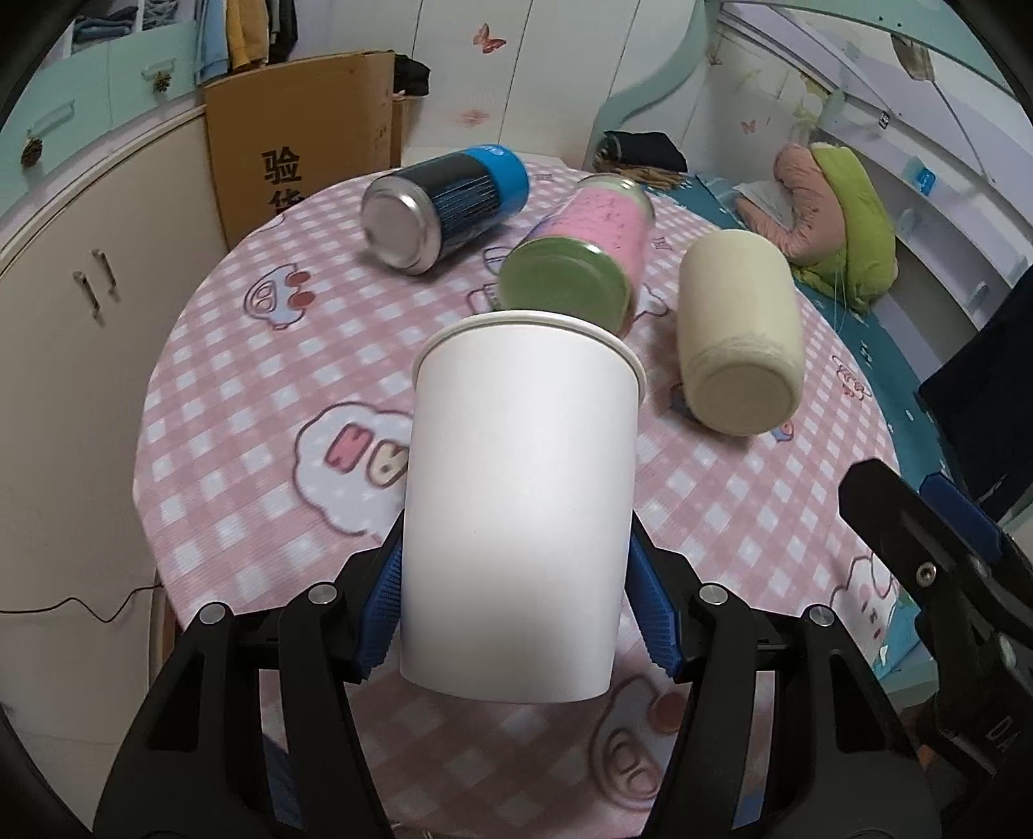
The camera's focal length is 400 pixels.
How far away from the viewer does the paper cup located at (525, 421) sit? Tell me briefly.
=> The distance from the camera to the paper cup located at (525, 421) is 0.089 meters.
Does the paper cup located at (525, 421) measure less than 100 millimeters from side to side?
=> yes
